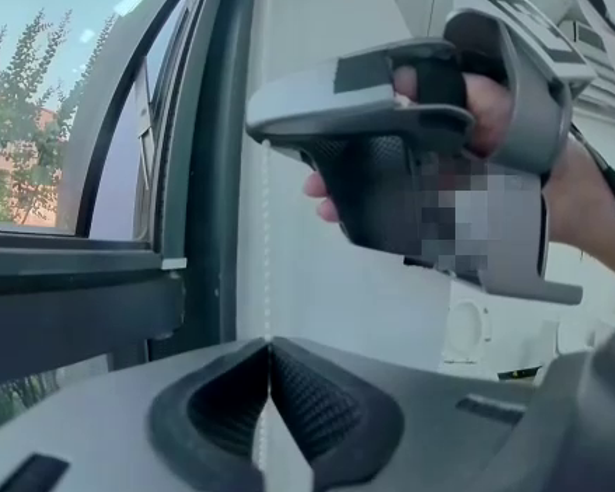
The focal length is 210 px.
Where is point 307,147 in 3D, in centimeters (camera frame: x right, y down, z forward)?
(0.1, -5.7, 11.7)

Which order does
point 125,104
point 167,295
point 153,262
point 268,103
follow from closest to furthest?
point 268,103 < point 153,262 < point 167,295 < point 125,104

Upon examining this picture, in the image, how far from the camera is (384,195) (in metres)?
0.130

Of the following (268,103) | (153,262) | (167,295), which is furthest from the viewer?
(167,295)

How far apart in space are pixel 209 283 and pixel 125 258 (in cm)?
9.4

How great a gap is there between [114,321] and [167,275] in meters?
0.076

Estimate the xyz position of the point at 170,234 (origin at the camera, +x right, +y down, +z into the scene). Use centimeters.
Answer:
(-13.4, -1.0, 17.8)

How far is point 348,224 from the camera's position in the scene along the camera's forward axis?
13.6 cm

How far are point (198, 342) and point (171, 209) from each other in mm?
156

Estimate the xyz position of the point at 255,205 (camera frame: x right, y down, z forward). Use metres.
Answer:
(-0.060, -0.048, 0.240)

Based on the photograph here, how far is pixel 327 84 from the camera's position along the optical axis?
0.093 metres

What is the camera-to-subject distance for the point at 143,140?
0.693 ft

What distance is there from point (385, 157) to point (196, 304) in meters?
0.230

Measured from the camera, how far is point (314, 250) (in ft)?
0.741

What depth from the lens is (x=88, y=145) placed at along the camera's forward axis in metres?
0.205

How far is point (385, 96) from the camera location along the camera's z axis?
8.3 centimetres

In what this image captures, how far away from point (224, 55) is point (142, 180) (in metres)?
0.211

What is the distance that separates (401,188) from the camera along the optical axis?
5.03 inches

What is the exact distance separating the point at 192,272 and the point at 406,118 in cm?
23.6

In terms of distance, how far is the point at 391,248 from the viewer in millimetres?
137

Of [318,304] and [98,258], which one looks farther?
[318,304]

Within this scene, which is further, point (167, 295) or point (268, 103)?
point (167, 295)
